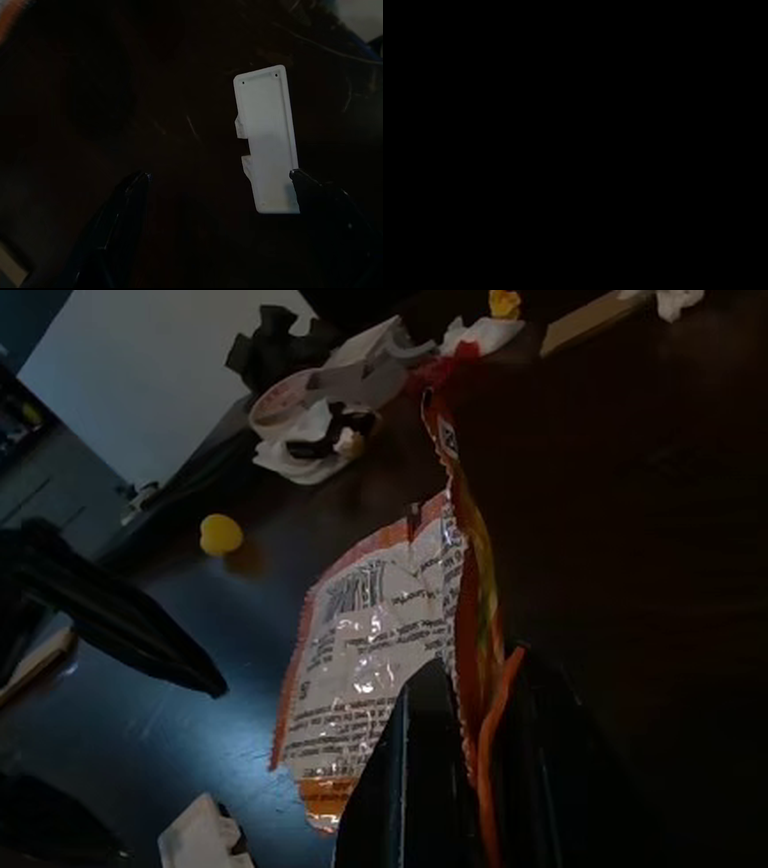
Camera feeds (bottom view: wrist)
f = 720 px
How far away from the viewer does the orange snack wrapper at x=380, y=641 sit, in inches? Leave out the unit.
5.6
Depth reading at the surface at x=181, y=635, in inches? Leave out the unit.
9.6
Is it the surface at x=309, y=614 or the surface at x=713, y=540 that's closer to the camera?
surface at x=309, y=614
